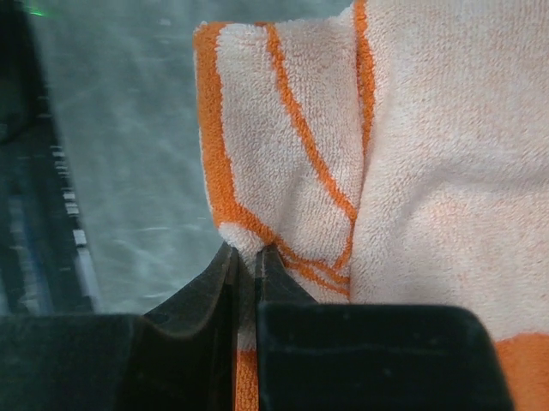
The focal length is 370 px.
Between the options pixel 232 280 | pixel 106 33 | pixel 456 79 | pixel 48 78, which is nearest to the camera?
pixel 232 280

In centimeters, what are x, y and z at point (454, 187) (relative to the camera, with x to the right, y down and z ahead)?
(6.3, -0.6, 13.1)

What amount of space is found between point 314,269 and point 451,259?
4.9 cm

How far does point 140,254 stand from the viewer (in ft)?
0.774

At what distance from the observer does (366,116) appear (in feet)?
0.453

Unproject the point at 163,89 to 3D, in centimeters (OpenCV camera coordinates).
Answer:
(-6.5, -6.8, 21.5)

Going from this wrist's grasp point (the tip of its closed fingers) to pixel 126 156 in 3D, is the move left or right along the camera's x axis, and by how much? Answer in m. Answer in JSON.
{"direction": "left", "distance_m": 0.085}

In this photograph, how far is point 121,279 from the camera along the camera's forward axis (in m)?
0.246

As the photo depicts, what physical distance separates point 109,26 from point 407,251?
0.726 ft

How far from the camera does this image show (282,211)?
0.436 feet

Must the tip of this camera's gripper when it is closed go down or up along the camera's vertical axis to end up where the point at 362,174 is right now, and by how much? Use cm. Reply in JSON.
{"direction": "up", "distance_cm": 3.0}

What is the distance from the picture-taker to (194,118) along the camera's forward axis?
8.14 inches

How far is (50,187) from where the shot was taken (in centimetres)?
26.9

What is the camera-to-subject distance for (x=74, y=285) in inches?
10.53

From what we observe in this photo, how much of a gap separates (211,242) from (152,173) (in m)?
0.058

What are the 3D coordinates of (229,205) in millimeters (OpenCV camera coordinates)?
(-15, 0, 126)

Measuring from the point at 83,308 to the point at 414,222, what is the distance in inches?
9.37

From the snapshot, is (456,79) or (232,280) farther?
(456,79)

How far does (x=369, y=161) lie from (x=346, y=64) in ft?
0.115

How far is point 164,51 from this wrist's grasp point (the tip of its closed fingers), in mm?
136

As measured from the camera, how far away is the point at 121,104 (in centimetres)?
23.1

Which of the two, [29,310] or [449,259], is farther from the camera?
[29,310]

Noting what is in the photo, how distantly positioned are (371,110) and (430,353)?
11.7cm

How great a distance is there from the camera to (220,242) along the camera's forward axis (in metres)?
0.207

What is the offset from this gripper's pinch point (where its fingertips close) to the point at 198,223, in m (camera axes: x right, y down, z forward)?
(-0.035, -0.007, 0.063)

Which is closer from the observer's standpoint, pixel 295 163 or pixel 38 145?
pixel 295 163

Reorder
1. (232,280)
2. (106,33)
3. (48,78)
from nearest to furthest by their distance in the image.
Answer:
(232,280), (106,33), (48,78)
